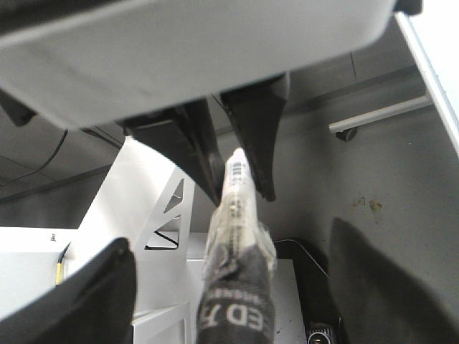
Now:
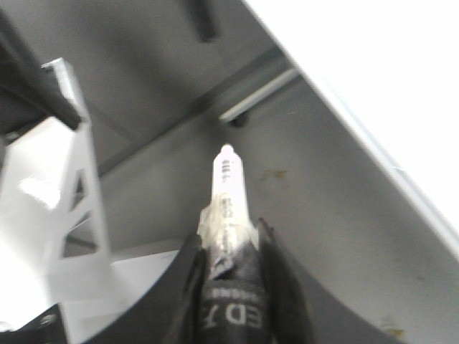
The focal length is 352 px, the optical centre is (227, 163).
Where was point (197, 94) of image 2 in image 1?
[311, 94]
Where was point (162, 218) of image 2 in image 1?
hidden
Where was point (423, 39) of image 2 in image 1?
out of view
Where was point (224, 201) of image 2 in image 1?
moved
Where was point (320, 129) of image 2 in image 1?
[438, 172]
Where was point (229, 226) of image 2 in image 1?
moved
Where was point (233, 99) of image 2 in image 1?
[348, 108]
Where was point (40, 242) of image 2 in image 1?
[131, 233]
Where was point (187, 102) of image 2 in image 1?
[298, 99]
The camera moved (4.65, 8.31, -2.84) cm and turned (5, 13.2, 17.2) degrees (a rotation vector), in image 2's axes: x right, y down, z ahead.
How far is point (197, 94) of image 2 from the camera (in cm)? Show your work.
Match in image 1: (311, 94)
Lens distortion: small
Corrected for the turn = (311, 94) rotated by (-5, -13.2, -17.2) degrees = (210, 117)
Shift in y = 117 - 94 = 23 px
Pixels from centre = 117 - 163 = -46 px
Depth = (focal length × move down - pixels from centre × move ahead) / shift = (352 × 8.31 - (-46) × (-2.84)) / 23 = (2925.12 - 130.64) / 23 = 2794.48 / 23 = 121.5 cm
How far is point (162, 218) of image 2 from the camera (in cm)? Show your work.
Match in image 1: hidden, so can't triangulate
Depth ≈ 120.7 cm
